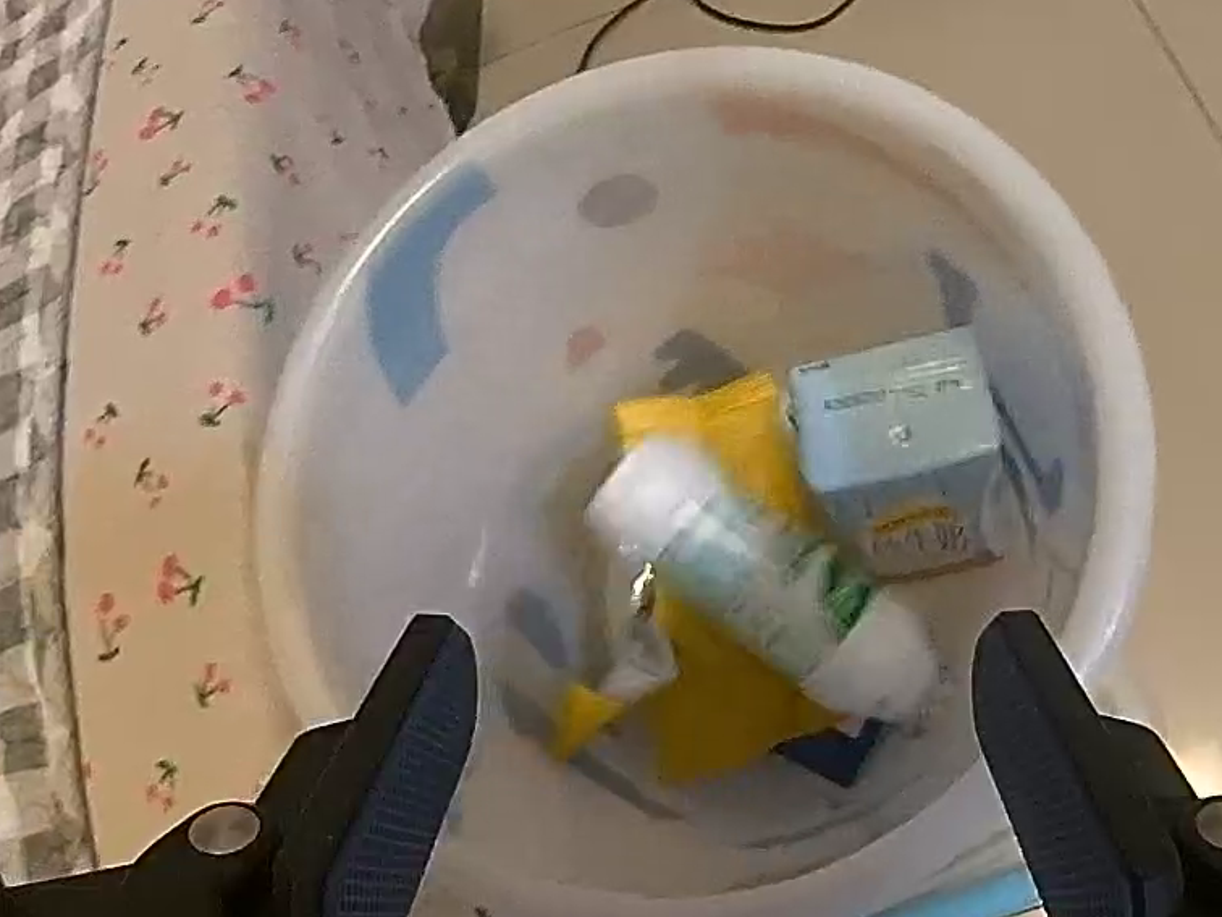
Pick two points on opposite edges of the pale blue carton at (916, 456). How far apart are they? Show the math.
True span ≈ 4.7 cm
Opposite edges: (809, 484), (1000, 436)
Span in pixels = sqrt((1000 - 809)^2 + (484 - 436)^2) = 197 px
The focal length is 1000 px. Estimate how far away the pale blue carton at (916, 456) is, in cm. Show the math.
Depth = focal length * true span / span in pixels = 1000 * 4.7 / 197 = 23.9 cm
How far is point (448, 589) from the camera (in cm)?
25.2
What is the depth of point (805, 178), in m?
0.239
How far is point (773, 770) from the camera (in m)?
0.302
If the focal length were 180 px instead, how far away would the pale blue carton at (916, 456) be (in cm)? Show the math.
Depth = focal length * true span / span in pixels = 180 * 4.7 / 197 = 4.3 cm
